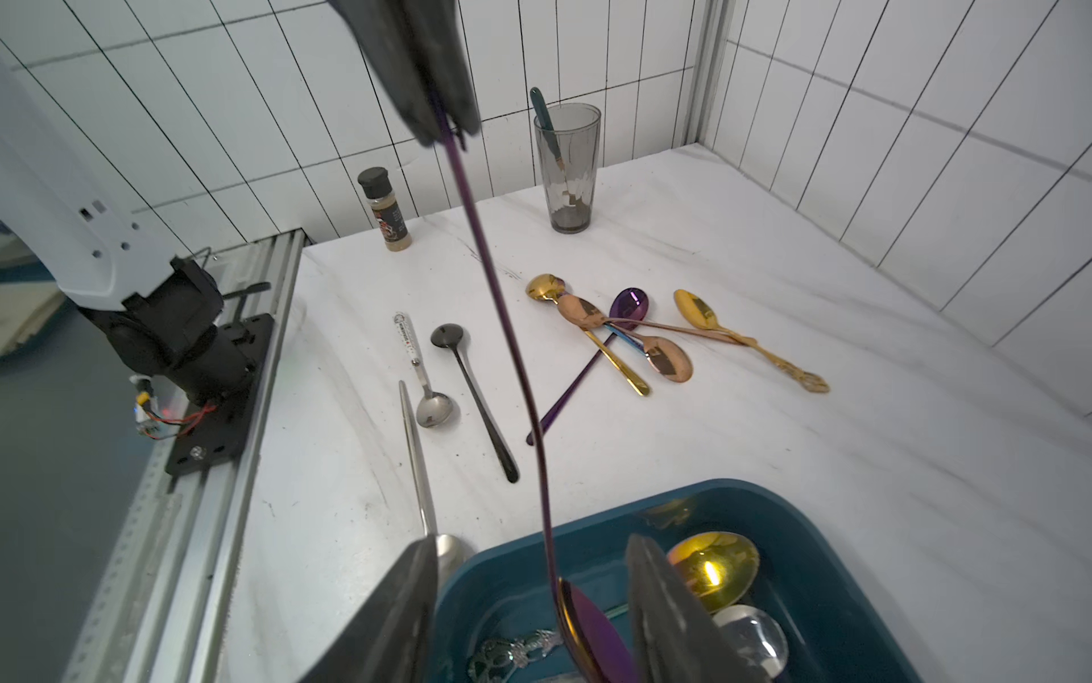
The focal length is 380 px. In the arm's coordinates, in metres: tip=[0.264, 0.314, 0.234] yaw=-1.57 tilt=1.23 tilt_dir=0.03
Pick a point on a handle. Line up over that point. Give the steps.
Handle: at (631, 375)
Where the gripper would land: (553, 668)
Offset right in the image ≈ 0.085 m
Offset up in the image ≈ 0.217 m
Image right, in the arm's axes = (cos(yaw), sin(yaw)) = (cos(-1.57), sin(-1.57)) = (0.001, -1.000)
Image up, in the arm's axes = (-sin(yaw), cos(yaw)) = (1.000, 0.001)
Move = offset right · image right + offset up · image up = 0.085 · (0.001, -1.000) + 0.217 · (1.000, 0.001) = (0.217, -0.085) m
Target = tip + move = (0.264, 0.314) + (0.217, -0.085) = (0.481, 0.229) m
Length of the move = √(0.217² + (-0.085)²) = 0.233 m
Lined up before the move (within 0.02 m)? 0.233 ≥ 0.02, so no
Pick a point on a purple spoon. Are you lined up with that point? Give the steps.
Purple spoon: at (631, 302)
Where the gripper would land: (553, 668)
Offset right in the image ≈ 0.097 m
Offset up in the image ≈ 0.299 m
Image right, in the arm's axes = (cos(yaw), sin(yaw)) = (cos(-1.57), sin(-1.57)) = (0.001, -1.000)
Image up, in the arm's axes = (-sin(yaw), cos(yaw)) = (1.000, 0.001)
Move = offset right · image right + offset up · image up = 0.097 · (0.001, -1.000) + 0.299 · (1.000, 0.001) = (0.299, -0.097) m
Target = tip + move = (0.264, 0.314) + (0.299, -0.097) = (0.563, 0.217) m
Length of the move = √(0.299² + (-0.097)²) = 0.314 m
Lined up (within 0.02 m)? 0.314 ≥ 0.02, so no
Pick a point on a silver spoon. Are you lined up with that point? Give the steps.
Silver spoon: at (438, 406)
Where the gripper would land: (553, 668)
Offset right in the image ≈ -0.109 m
Offset up in the image ≈ 0.189 m
Image right, in the arm's axes = (cos(yaw), sin(yaw)) = (cos(-1.57), sin(-1.57)) = (0.001, -1.000)
Image up, in the arm's axes = (-sin(yaw), cos(yaw)) = (1.000, 0.001)
Move = offset right · image right + offset up · image up = -0.109 · (0.001, -1.000) + 0.189 · (1.000, 0.001) = (0.189, 0.109) m
Target = tip + move = (0.264, 0.314) + (0.189, 0.109) = (0.453, 0.423) m
Length of the move = √(0.189² + 0.109²) = 0.218 m
Lined up (within 0.02 m)? 0.218 ≥ 0.02, so no
